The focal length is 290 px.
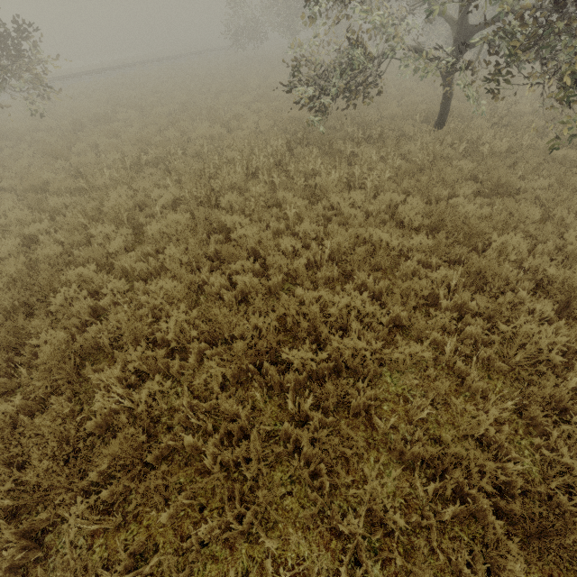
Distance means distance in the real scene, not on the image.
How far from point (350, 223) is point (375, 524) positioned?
4897 millimetres

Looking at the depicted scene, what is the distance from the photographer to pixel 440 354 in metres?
4.07

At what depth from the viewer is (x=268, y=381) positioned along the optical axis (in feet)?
12.4

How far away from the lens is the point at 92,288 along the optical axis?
201 inches

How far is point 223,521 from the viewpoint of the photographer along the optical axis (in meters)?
2.72

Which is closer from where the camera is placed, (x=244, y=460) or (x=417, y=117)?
(x=244, y=460)

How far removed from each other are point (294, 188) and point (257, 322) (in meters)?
4.37

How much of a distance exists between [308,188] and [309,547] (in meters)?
6.89

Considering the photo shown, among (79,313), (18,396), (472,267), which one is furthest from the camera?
(79,313)

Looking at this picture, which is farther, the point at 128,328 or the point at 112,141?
the point at 112,141

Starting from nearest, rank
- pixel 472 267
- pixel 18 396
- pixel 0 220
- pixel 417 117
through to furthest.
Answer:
pixel 18 396 < pixel 472 267 < pixel 0 220 < pixel 417 117

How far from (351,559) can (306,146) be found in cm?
988

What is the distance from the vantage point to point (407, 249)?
5.45 m

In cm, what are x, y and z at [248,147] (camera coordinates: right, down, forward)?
(-128, -450, 920)

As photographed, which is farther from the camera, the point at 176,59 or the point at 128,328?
the point at 176,59

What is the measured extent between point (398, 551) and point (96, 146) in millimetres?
15316

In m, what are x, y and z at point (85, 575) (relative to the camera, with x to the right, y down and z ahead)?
(-1.75, 2.47, 2.49)

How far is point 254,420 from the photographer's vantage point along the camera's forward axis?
3.57 metres

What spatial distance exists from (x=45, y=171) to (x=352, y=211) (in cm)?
982

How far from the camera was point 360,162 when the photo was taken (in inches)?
299

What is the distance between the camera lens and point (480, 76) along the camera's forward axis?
15359mm

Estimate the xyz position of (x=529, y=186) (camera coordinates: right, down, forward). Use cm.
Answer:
(575, -244, 688)
